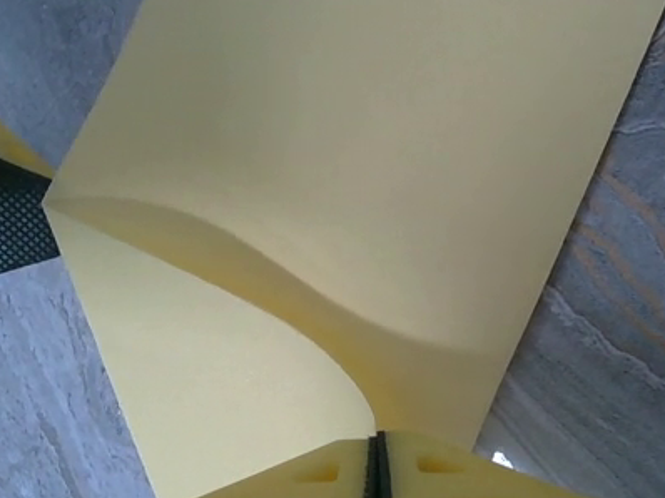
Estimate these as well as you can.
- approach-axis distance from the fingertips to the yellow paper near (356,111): 4cm.
